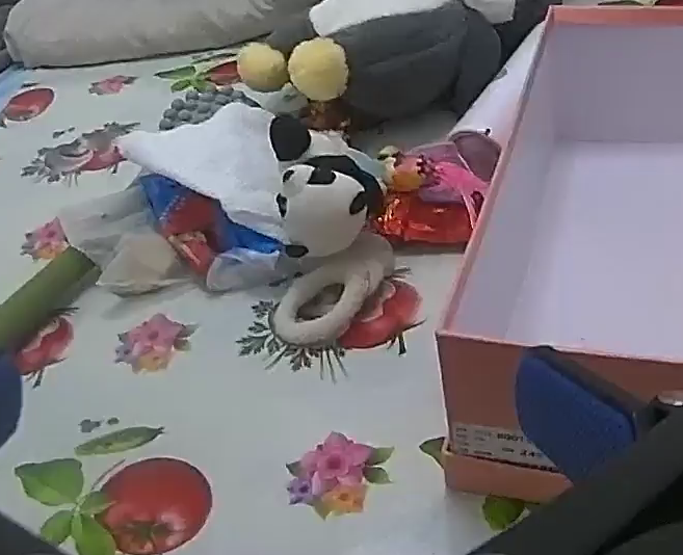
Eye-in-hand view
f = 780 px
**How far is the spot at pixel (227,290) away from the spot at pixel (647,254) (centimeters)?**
About 29.9 centimetres.

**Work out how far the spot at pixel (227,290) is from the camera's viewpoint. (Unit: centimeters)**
About 56.1 centimetres.

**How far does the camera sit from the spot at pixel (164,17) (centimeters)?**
About 86.9 centimetres.

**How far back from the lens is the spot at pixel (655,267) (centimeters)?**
About 49.2 centimetres.

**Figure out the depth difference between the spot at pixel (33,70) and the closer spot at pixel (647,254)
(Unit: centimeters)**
About 42.7 centimetres.

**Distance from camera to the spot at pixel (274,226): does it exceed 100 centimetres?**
No.

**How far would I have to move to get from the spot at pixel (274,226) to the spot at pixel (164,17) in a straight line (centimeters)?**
About 45.6 centimetres.

